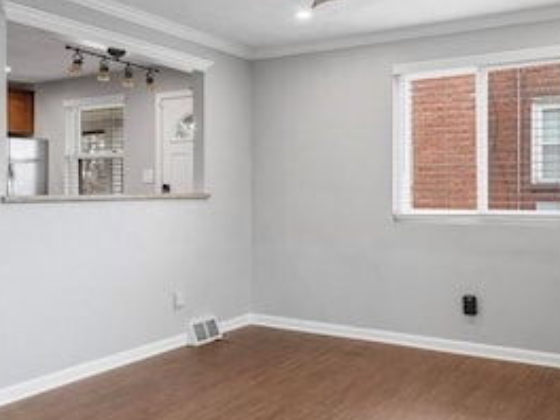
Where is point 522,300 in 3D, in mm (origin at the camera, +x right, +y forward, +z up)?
(1751, 4860, -649)

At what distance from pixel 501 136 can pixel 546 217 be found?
0.69 metres

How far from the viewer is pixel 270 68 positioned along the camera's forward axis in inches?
233

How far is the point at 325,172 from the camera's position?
566cm

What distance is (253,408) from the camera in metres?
3.80

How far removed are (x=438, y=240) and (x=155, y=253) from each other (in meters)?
2.19

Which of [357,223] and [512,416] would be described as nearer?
[512,416]

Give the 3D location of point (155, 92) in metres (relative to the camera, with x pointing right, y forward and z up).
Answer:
(-1.32, 6.85, 1.25)

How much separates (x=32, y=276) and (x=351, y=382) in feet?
7.00

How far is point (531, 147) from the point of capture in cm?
490

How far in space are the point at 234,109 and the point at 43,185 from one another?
3.14 meters

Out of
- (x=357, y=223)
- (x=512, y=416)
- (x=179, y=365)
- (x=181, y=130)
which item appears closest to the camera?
(x=512, y=416)

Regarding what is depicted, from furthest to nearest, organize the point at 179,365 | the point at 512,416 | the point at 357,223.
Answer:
the point at 357,223 > the point at 179,365 > the point at 512,416

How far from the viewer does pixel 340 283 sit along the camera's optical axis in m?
5.63

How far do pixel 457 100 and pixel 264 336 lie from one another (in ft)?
8.17

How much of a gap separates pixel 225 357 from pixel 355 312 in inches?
49.3

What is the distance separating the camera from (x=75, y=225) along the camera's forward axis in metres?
4.28

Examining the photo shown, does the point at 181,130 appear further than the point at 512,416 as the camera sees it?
Yes

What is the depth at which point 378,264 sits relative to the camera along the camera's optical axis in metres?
5.44

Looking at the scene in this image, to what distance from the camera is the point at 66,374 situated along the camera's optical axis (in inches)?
166

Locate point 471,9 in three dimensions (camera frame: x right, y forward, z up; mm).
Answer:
(1348, 4660, 1419)

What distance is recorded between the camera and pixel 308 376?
4454mm
